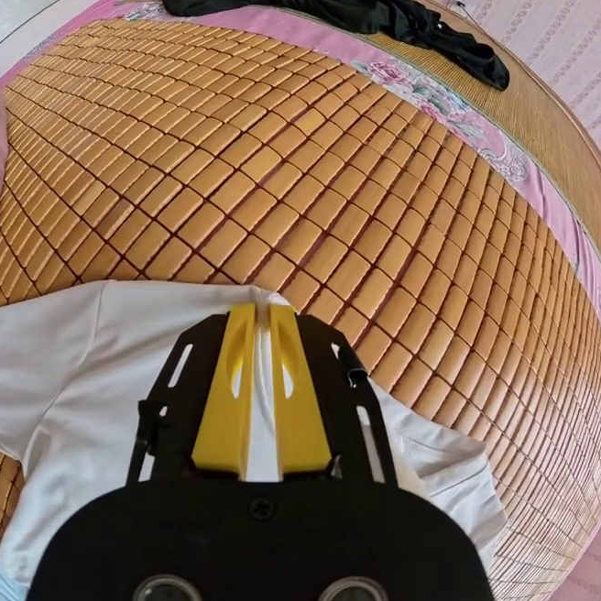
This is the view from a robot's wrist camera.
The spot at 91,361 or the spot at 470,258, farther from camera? the spot at 470,258
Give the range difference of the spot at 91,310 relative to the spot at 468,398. approximately -4.6 cm
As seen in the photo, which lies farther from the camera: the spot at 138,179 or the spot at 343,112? the spot at 343,112
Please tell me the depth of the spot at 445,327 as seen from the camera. approximately 23.1 cm
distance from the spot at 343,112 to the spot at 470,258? approximately 22.4 cm
